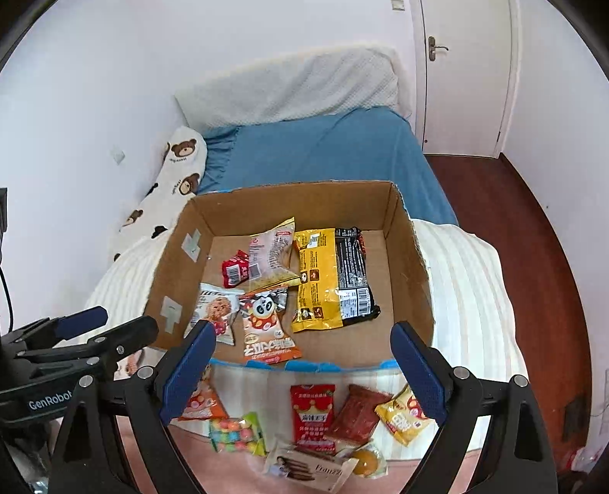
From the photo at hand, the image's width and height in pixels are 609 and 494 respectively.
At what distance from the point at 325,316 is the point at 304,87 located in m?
1.473

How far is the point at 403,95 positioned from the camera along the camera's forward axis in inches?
48.60

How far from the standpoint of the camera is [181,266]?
350 millimetres

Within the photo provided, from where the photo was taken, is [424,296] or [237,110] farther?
[237,110]

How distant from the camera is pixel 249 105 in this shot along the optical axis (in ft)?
4.605

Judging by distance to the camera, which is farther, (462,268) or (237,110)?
(237,110)

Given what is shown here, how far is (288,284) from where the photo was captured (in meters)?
0.367

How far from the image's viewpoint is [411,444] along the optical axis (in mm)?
217

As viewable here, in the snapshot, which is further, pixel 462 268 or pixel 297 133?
pixel 297 133

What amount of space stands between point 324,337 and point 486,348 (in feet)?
0.897

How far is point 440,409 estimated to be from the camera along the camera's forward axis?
0.197 feet

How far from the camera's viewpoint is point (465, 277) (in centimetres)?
36.6

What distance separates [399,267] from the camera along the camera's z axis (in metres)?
0.345

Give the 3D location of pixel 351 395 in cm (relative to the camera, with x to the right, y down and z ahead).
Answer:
(6.4, 20.2, 27.4)

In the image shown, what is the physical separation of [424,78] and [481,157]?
0.920 metres

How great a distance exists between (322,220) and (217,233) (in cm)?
20.9

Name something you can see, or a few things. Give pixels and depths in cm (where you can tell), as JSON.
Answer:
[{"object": "white pillow", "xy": [182, 164], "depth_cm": 129.0}, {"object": "open cardboard box", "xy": [410, 262], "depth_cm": 30.6}, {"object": "door", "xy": [466, 73]}, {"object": "orange panda pack", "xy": [267, 327], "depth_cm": 34.7}, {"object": "green candy bag", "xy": [237, 435]}, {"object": "yellow pack", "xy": [316, 281], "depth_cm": 35.5}]

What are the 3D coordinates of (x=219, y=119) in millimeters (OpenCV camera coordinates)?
(-620, -942, 1483)
